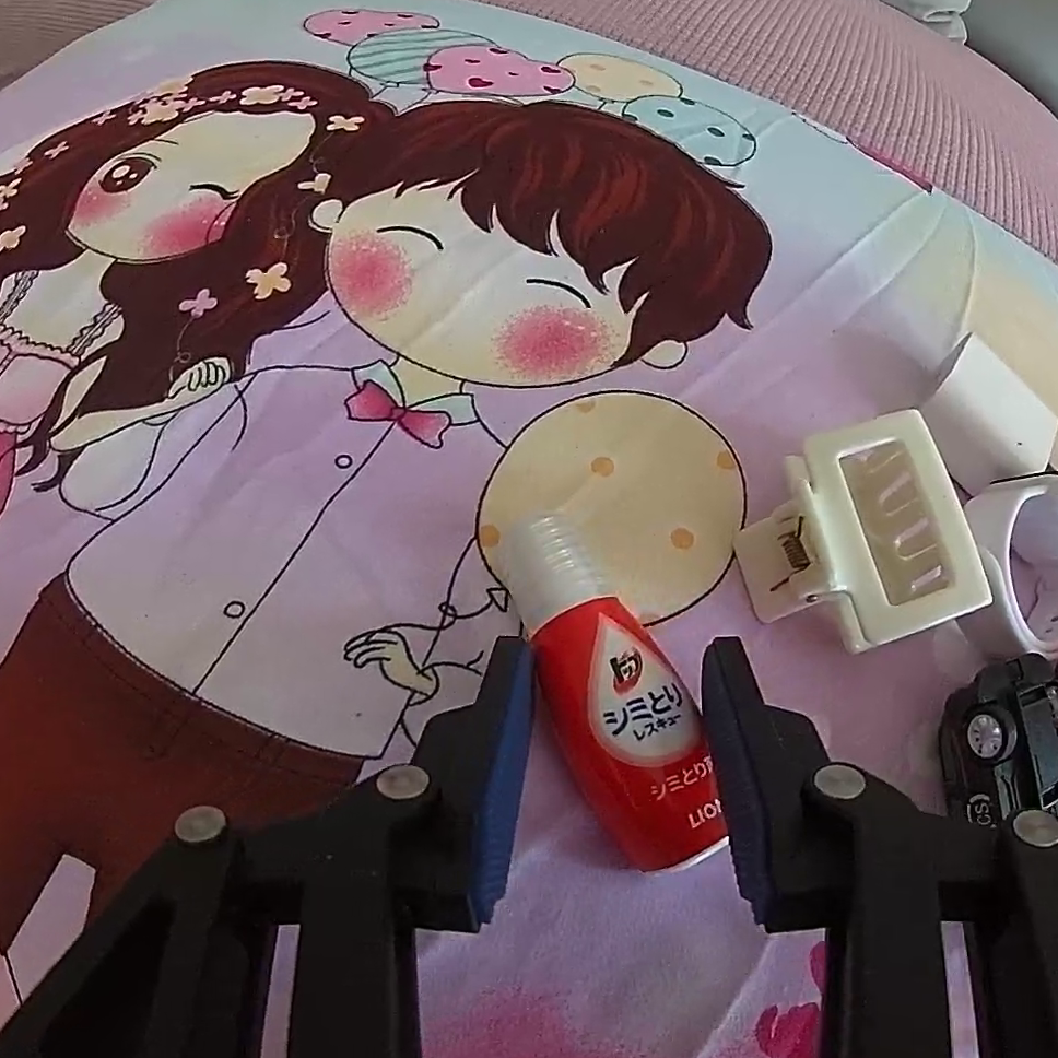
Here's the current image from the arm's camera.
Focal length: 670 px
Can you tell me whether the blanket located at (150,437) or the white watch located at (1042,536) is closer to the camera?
the blanket
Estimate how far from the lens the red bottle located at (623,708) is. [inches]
4.4 in
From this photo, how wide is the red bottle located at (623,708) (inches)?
0.9 in
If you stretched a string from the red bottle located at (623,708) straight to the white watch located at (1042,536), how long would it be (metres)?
0.130 m
